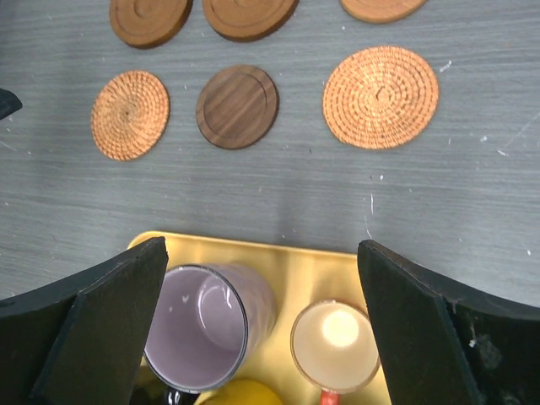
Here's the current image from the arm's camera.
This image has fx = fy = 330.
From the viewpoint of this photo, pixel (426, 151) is 284 millimeters away.
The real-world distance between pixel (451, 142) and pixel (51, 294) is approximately 300 millimeters.
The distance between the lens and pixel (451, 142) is 279 millimeters.
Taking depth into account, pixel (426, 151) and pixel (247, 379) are 259 millimeters apart.
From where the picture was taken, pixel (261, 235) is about 320 millimeters away.
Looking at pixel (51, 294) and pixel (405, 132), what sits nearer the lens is pixel (51, 294).
